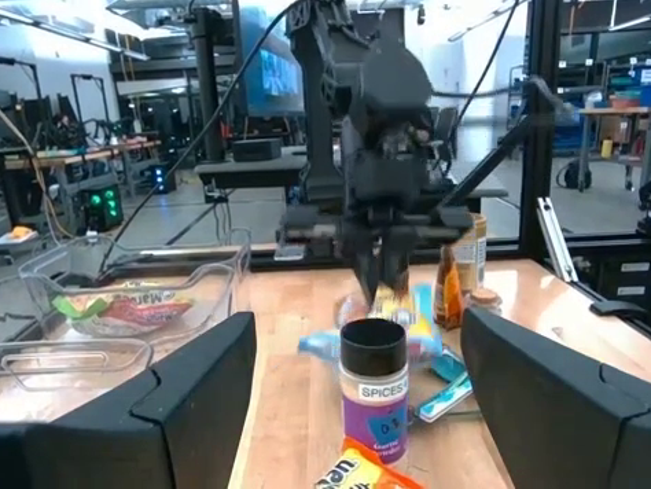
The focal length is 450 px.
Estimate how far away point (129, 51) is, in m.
4.706
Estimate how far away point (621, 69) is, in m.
4.317
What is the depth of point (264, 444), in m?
0.359
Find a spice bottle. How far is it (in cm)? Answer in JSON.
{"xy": [372, 370], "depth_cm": 28.9}
